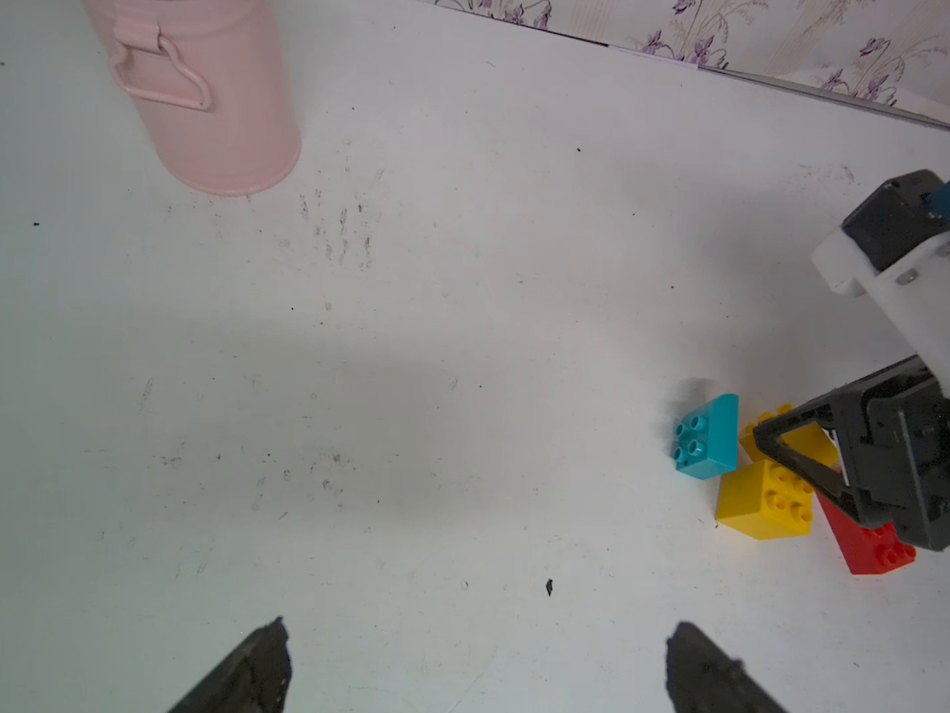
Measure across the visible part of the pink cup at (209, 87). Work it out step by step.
True span: about 8.4 cm
Opposite edges: (134, 104), (284, 72)
Span in pixels = sqrt((284 - 134)^2 + (104 - 72)^2) = 153 px
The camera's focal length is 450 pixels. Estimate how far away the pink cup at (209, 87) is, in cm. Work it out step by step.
Distance from the camera = focal length * true span / span in pixels = 450 * 8.4 / 153 = 24.7 cm
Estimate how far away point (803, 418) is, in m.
0.257
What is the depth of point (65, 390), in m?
0.243
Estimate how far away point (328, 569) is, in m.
0.238
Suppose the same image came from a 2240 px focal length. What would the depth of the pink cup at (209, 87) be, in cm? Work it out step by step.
Distance from the camera = focal length * true span / span in pixels = 2240 * 8.4 / 153 = 123.0 cm
